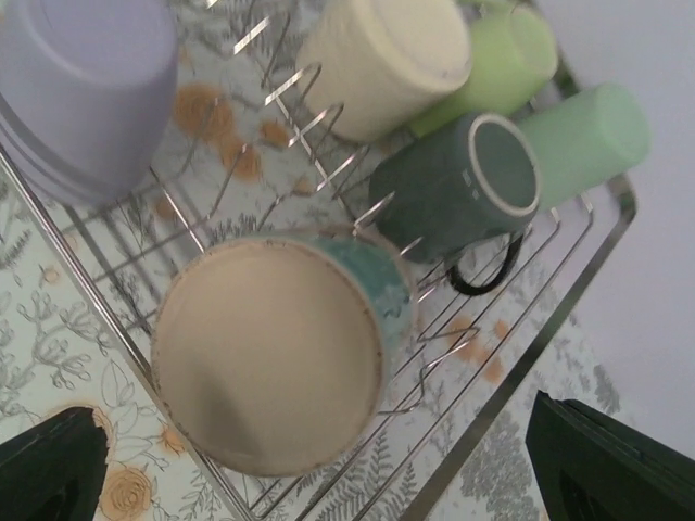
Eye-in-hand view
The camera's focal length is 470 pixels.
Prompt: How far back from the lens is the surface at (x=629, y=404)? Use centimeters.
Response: around 53.6 cm

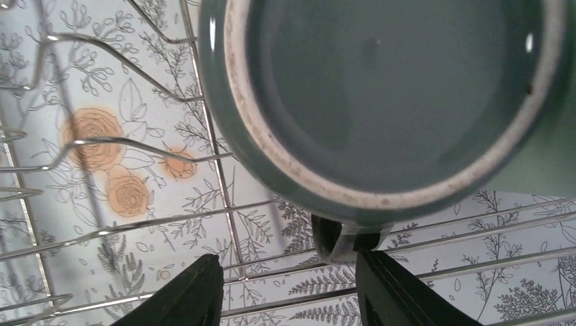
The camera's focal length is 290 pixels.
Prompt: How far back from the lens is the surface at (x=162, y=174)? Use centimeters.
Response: around 18.2 cm

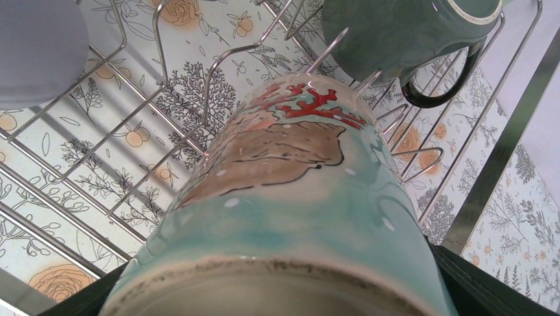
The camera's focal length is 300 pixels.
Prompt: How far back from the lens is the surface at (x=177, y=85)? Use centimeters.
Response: around 20.9 cm

